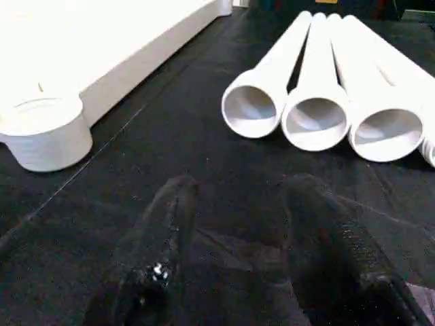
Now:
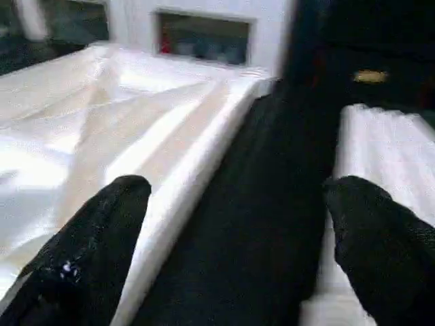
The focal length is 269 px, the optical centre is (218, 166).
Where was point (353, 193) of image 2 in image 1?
on the gripper
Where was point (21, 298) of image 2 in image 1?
on the gripper
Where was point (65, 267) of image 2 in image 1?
on the gripper
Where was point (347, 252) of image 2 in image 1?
on the gripper
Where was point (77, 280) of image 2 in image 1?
on the gripper
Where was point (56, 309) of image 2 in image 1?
on the gripper
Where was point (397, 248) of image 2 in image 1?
on the gripper
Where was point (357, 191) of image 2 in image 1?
on the gripper
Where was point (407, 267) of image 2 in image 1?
on the gripper
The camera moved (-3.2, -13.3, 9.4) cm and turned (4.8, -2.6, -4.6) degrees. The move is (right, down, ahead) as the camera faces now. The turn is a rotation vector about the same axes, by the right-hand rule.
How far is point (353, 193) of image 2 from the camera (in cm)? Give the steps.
Same point in image 1: it moves with the camera, so can't triangulate
Depth by eye ≈ 8.5 cm
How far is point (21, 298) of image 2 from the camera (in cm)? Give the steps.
Same point in image 1: it moves with the camera, so can't triangulate
Depth by eye ≈ 4.9 cm
